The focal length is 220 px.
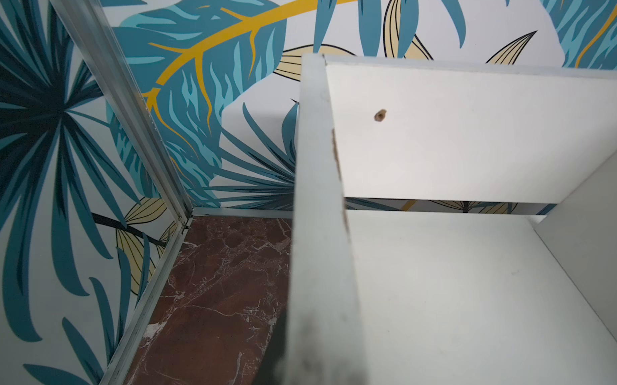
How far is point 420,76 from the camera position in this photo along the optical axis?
0.109 meters

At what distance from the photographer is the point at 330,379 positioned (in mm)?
33

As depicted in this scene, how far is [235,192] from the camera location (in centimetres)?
49.8

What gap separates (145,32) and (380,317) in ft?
1.352

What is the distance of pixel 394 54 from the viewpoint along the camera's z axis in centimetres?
31.9

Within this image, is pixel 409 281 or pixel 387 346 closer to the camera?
pixel 387 346

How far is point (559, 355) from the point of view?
0.428 feet

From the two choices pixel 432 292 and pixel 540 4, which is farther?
pixel 540 4

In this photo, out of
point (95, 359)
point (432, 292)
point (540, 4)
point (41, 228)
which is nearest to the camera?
point (432, 292)

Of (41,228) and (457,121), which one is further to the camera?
(41,228)

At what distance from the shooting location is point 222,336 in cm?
34.4

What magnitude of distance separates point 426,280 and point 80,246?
41.1cm

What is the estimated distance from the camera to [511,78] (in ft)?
0.362

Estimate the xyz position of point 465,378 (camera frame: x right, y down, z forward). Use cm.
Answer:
(8.3, 9.3, 12.1)

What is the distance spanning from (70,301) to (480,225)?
0.474 meters

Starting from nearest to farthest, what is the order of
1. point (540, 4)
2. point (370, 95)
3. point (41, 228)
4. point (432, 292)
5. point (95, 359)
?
point (370, 95), point (432, 292), point (41, 228), point (540, 4), point (95, 359)

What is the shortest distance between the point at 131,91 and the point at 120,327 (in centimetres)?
35.8

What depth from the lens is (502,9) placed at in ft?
0.936

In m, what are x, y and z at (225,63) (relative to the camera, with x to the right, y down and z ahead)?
(-0.121, -0.176, 0.325)

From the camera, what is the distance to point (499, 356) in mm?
128

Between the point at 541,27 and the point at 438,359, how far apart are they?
0.415 metres

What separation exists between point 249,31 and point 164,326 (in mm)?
425

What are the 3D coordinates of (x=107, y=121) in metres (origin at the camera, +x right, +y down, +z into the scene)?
(-0.300, -0.099, 0.332)
